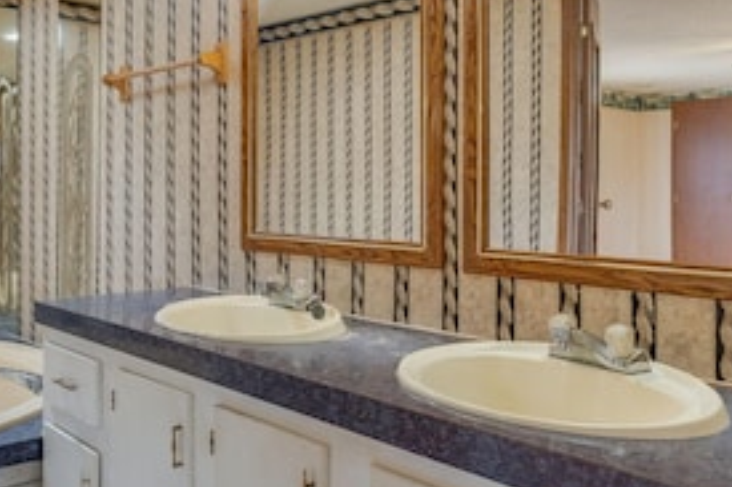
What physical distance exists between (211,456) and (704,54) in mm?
1181

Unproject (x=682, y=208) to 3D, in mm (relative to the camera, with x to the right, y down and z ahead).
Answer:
(527, -66, 1497)

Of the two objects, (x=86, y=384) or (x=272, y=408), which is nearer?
(x=272, y=408)

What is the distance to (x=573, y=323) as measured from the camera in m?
1.52

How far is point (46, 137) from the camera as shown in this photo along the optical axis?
3.10m

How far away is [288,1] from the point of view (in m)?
2.11

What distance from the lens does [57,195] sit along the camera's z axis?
3062 millimetres

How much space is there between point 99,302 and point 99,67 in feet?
3.82

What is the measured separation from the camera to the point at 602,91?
1.59 meters

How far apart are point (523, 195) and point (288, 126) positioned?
709mm

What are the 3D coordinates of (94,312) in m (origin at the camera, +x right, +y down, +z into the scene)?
(-0.69, 0.18, 1.89)

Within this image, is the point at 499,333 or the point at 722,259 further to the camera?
the point at 499,333

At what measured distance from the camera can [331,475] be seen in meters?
1.39

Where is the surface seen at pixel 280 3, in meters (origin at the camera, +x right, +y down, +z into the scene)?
(-0.24, -0.67, 2.12)

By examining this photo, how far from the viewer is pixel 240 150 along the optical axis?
7.38 feet

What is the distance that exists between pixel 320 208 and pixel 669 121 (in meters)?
0.87

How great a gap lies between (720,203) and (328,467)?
0.79m

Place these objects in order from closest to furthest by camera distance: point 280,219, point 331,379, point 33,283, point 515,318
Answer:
point 331,379 < point 515,318 < point 280,219 < point 33,283

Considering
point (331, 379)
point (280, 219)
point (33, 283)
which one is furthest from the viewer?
point (33, 283)

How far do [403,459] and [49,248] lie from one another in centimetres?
234

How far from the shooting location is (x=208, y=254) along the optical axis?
2.39m

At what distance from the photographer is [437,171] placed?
181cm
